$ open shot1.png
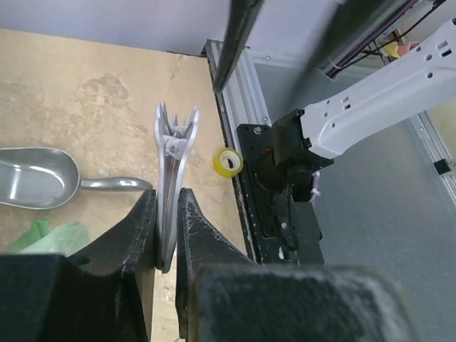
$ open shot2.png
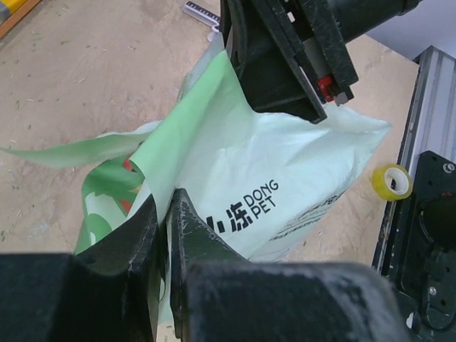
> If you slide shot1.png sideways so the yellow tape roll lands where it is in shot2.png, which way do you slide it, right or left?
right
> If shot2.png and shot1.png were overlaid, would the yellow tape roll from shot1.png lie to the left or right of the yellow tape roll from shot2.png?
left
